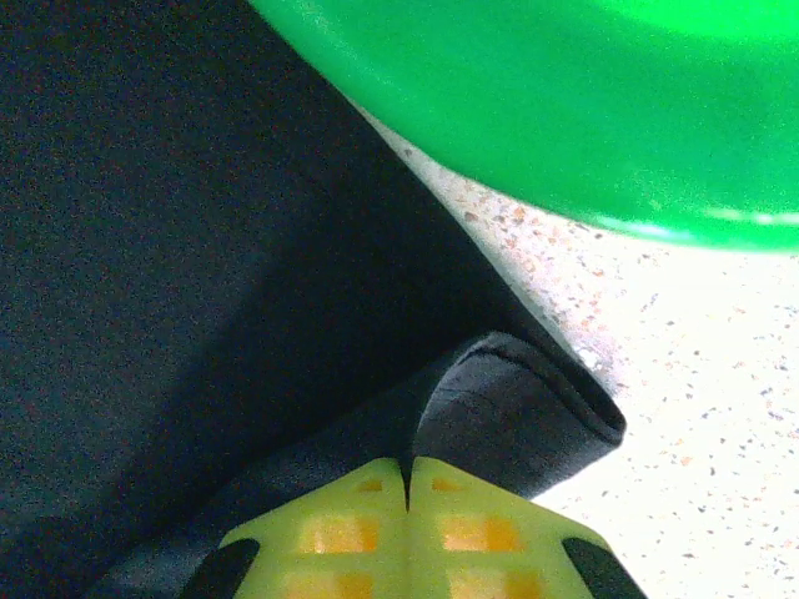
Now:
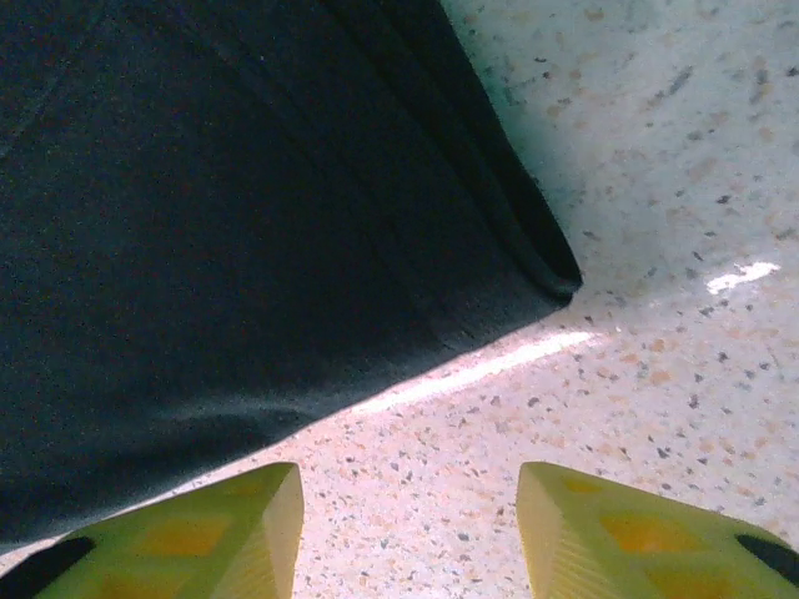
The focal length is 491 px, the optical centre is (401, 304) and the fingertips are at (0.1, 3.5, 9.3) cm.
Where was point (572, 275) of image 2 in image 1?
[621, 425]
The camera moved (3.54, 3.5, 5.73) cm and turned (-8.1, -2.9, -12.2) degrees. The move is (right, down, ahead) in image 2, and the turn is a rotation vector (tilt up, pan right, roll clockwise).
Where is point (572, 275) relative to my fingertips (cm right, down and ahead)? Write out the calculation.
Match in image 1: (621, 425)
Lens distortion: small
Without the rotation = (621, 425) rotated by (8.1, 2.9, 12.2) degrees = (621, 401)
Shift in y = 401 - 275 = 126 px
Pixels from centre = 401 - 304 = 97 px
Depth = (focal length * move down - pixels from centre * move ahead) / shift = (491 * 3.5 - 97 * 5.73) / 126 = (1718.5 - 555.81) / 126 = 1162.69 / 126 = 9.2 cm
Right of the camera = (x - centre x) * depth / focal length = (572 - 401) * 9.2 / 491 = 3.2 cm
Down from the camera = (y - centre y) * depth / focal length = (275 - 304) * 9.2 / 491 = -0.5 cm
Offset = (right, down, depth) - fingertips = (3.2, -0.5, 9.2) - (0.1, 3.5, 9.3) = (3.1, -4.0, -0.1) cm
Between the fingers? no
